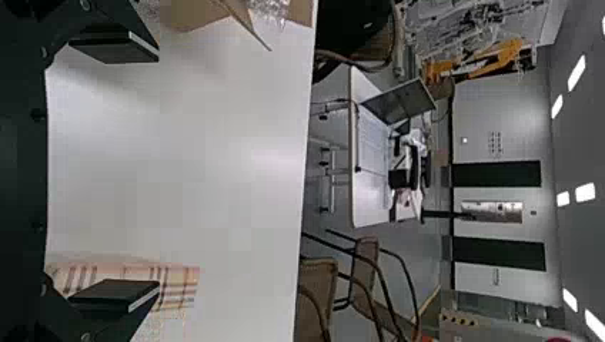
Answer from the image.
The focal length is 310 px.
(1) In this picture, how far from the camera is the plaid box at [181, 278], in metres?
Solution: 0.238m
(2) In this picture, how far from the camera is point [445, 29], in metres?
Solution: 4.411m
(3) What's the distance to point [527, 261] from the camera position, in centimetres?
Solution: 789.6cm
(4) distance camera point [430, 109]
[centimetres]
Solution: 131.9cm
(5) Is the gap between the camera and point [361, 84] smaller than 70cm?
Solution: no
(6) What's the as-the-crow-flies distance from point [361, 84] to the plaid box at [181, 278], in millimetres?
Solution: 1104mm
